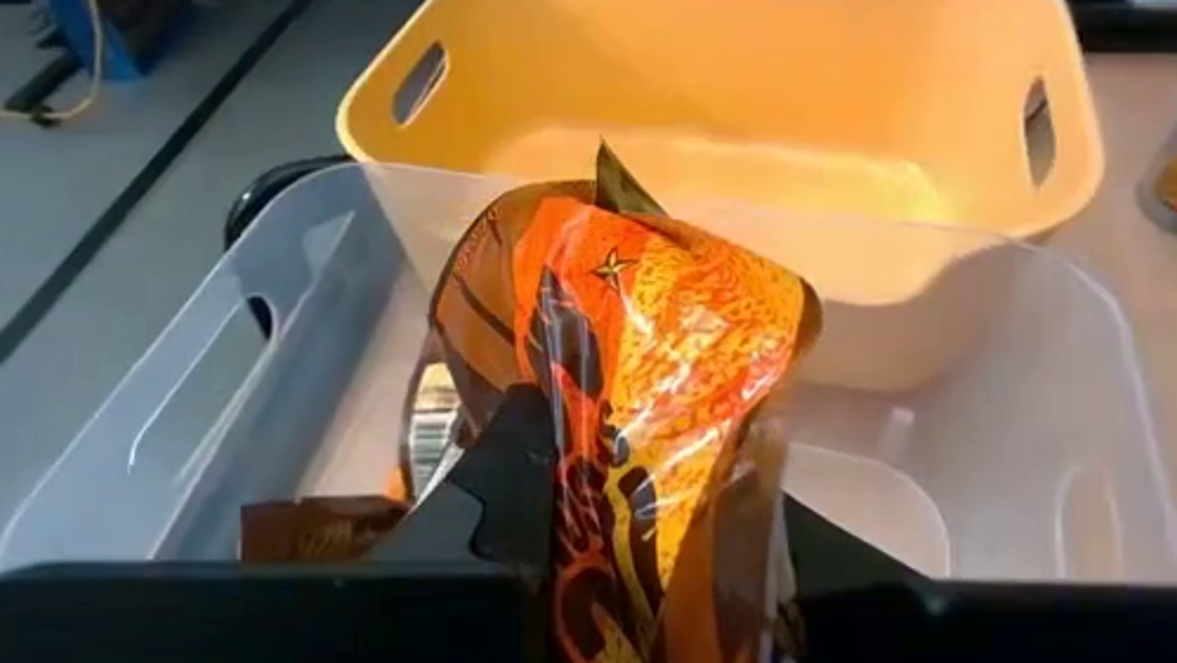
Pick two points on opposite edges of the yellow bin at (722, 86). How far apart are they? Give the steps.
True size ~ 20.5 cm
Opposite edges: (401, 27), (1092, 107)
Size in pixels = sqrt((1092 - 401)**2 + (107 - 27)**2) = 696 px
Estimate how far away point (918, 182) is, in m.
0.288
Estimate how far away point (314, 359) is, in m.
0.234
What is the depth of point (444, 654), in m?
0.035
